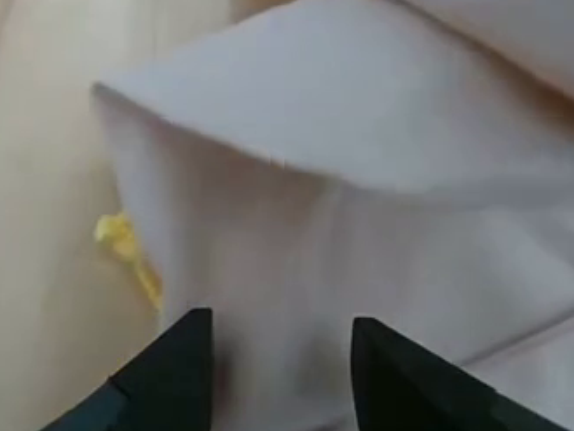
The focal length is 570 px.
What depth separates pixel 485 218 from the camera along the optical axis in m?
0.16

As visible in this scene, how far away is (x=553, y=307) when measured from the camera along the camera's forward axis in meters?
0.15

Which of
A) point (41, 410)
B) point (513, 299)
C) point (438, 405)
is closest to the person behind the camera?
point (438, 405)

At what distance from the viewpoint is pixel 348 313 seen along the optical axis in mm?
131

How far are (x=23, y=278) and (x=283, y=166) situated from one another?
2.55 inches

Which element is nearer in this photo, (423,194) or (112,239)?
(112,239)

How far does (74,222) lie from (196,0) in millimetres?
75

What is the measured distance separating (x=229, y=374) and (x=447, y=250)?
0.07m

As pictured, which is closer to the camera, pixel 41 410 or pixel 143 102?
pixel 41 410

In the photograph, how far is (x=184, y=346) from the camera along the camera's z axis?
0.09m

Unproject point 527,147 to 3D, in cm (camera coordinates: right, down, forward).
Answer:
(6.9, -2.0, 17.3)

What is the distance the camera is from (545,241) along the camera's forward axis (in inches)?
6.34

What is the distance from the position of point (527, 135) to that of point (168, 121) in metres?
0.11

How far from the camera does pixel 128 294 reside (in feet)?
0.39

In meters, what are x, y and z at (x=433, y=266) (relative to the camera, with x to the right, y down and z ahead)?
(0.036, 0.013, 0.146)

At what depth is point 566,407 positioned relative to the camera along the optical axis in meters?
0.15

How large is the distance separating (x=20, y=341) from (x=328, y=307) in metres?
0.07

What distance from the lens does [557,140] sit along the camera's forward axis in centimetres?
17.8

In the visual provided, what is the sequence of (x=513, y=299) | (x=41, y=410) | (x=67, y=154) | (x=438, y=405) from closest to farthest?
(x=438, y=405)
(x=41, y=410)
(x=67, y=154)
(x=513, y=299)

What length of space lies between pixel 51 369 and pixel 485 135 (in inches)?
5.15

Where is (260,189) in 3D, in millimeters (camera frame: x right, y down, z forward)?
(-7, -6, 135)

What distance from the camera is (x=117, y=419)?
61 millimetres

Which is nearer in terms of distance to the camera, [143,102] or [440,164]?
[143,102]
